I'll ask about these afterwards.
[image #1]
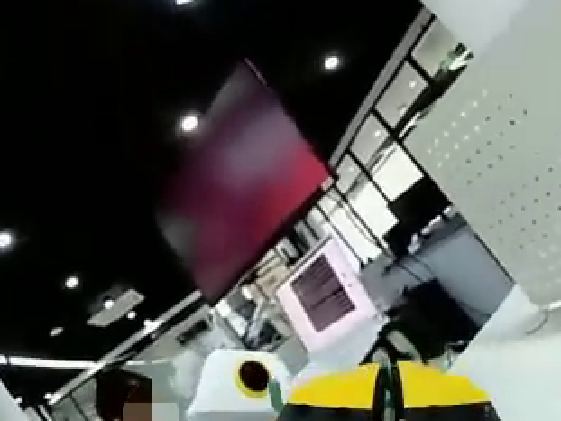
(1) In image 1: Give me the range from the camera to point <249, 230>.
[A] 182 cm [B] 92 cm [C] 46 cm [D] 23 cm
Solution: [B]
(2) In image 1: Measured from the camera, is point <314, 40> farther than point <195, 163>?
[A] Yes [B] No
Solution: [A]
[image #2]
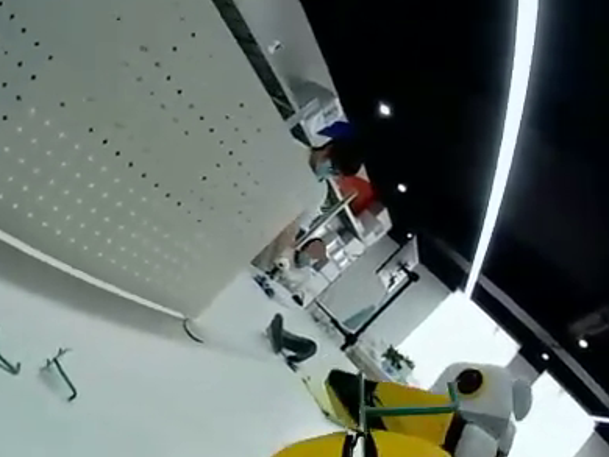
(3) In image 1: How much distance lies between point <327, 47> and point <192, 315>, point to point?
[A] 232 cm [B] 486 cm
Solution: [B]
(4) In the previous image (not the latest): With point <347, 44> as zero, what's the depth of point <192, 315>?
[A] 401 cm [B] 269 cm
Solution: [B]
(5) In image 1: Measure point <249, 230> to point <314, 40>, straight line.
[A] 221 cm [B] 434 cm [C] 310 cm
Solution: [C]
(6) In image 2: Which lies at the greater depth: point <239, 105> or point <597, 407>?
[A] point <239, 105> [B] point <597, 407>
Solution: [B]
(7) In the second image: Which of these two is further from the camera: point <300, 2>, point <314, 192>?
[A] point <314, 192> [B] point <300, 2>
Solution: [B]
